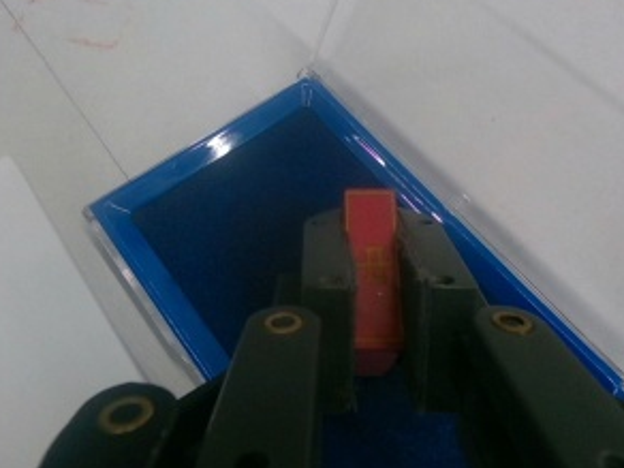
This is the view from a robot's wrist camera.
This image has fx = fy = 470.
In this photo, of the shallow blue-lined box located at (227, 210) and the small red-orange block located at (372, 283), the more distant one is the shallow blue-lined box.
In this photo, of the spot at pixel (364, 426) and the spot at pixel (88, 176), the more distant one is the spot at pixel (88, 176).
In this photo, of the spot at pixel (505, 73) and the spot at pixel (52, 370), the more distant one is the spot at pixel (505, 73).
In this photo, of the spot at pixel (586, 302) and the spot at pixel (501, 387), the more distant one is the spot at pixel (586, 302).
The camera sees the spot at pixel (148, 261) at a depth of 5.1 inches.
